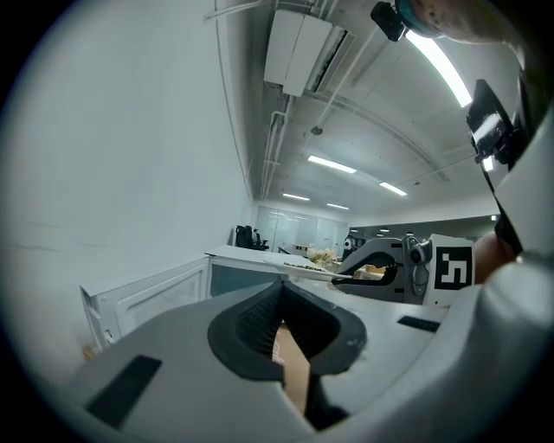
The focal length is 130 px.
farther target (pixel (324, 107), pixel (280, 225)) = pixel (280, 225)
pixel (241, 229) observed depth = 8.0 ft
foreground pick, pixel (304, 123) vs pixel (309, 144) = pixel (304, 123)
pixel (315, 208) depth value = 17.6 ft
